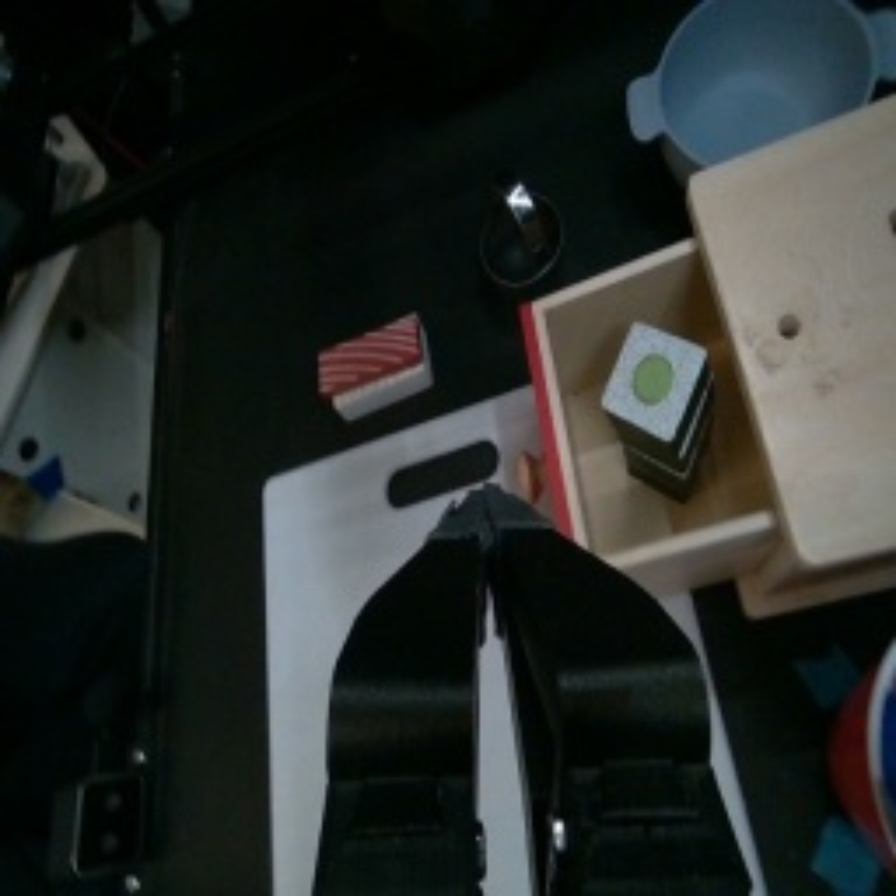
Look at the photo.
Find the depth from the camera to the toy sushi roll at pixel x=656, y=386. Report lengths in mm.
263 millimeters or so.
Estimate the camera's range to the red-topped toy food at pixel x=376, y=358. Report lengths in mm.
About 389 millimeters.
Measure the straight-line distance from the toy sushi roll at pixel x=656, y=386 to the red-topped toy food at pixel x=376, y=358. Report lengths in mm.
About 199 millimeters, straight-line.
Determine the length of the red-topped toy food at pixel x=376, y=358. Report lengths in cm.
It comes to about 8.1 centimeters.
